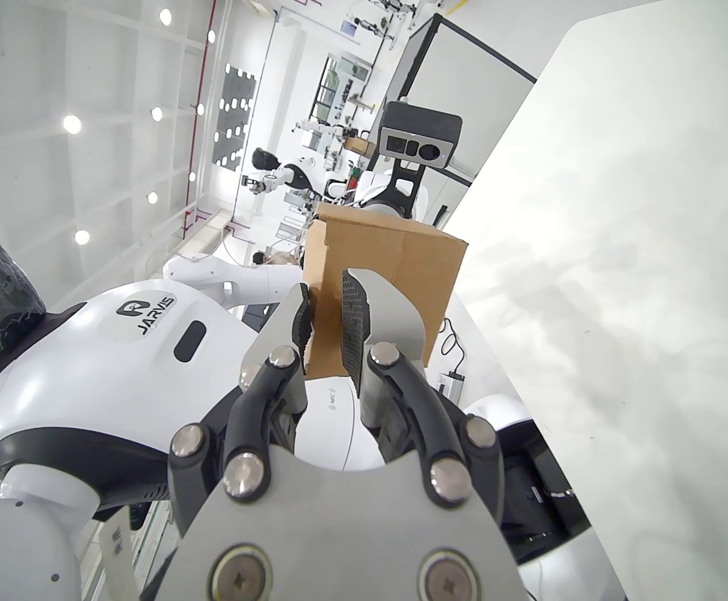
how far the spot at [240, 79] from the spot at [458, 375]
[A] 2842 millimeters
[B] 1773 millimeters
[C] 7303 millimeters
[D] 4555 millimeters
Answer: C
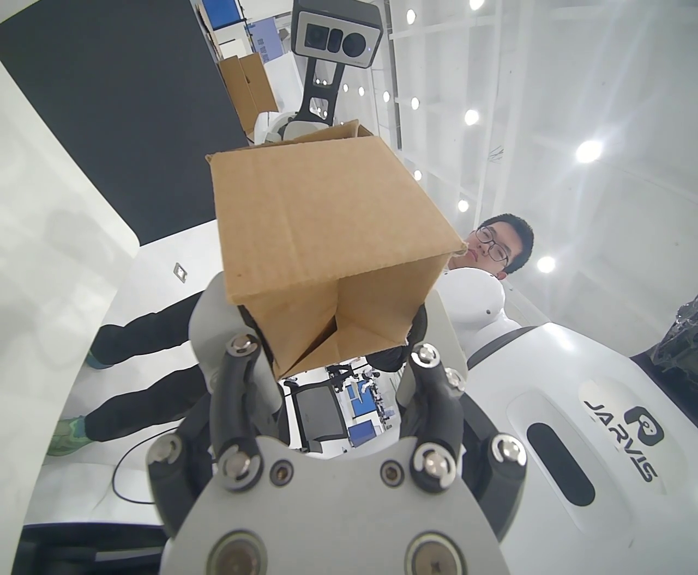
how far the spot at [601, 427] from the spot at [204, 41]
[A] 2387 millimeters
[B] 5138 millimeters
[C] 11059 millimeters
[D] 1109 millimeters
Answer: D
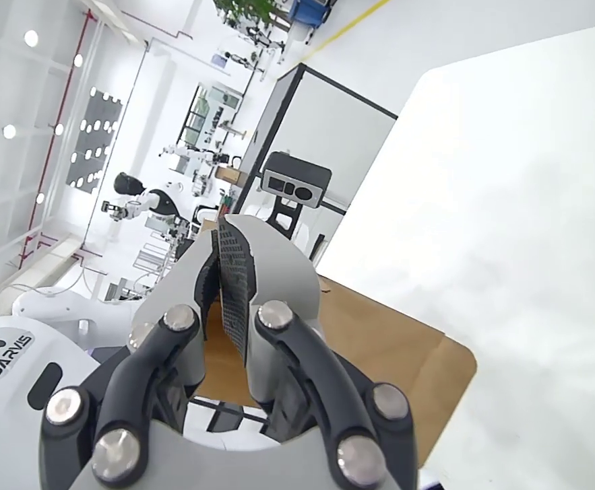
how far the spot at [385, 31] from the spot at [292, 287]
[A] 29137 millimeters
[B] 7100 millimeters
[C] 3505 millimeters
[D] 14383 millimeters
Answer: C
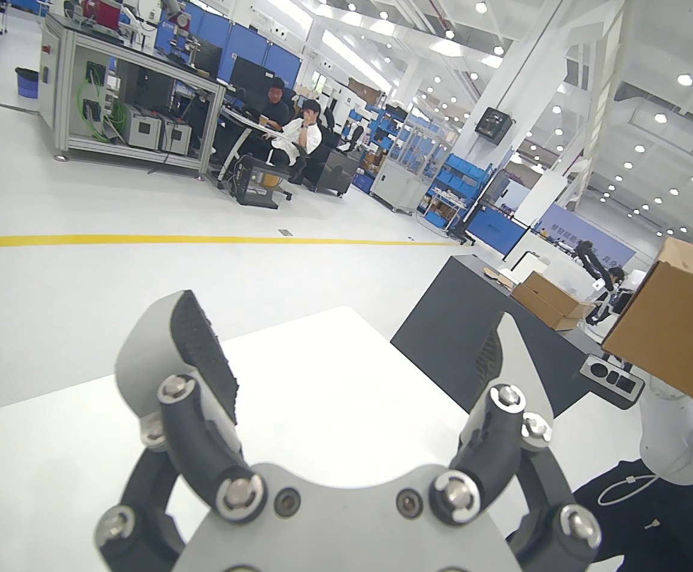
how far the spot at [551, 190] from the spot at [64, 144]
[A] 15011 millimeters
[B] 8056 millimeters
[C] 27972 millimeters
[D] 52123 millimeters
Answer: B
